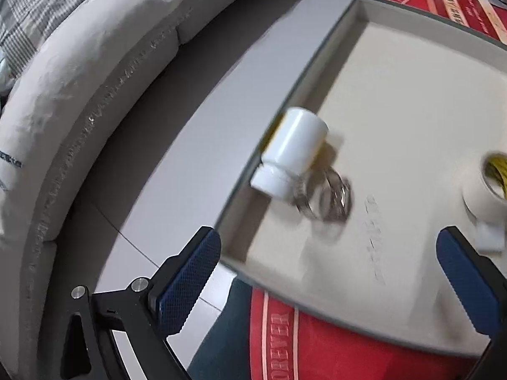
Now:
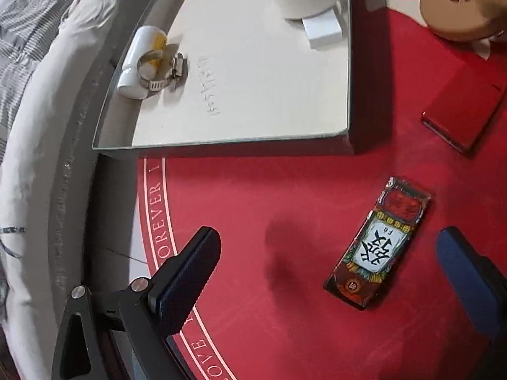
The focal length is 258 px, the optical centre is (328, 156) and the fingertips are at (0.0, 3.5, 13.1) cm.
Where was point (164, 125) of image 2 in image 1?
[310, 259]
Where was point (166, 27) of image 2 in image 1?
[315, 105]
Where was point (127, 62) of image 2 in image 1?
[272, 156]
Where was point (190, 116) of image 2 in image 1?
[349, 269]
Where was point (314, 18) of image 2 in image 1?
[489, 225]
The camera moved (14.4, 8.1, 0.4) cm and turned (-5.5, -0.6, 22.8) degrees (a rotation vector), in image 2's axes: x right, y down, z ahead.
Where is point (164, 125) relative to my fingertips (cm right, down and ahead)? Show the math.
Match in image 1: (310, 259)
Lens distortion: too large to triangulate
Depth ≈ 17.3 cm
Right of the camera ≈ -12.9 cm
Down from the camera ≈ -2.5 cm
From the fingertips = (right, down, depth) - fingertips = (-12.9, -2.5, 17.3) - (0.0, 3.5, 13.1) = (-12.9, -6.0, 4.2) cm
Would the fingertips close on that exact spot? no
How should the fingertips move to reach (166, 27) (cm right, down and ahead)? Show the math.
Match in image 1: (315, 105)
Lens distortion: too large to triangulate
Depth ≈ 21.3 cm
Right of the camera ≈ -17.5 cm
Down from the camera ≈ -13.9 cm
From the fingertips = (right, down, depth) - fingertips = (-17.5, -13.9, 21.3) - (0.0, 3.5, 13.1) = (-17.5, -17.4, 8.2) cm
Would the fingertips close on that exact spot? no
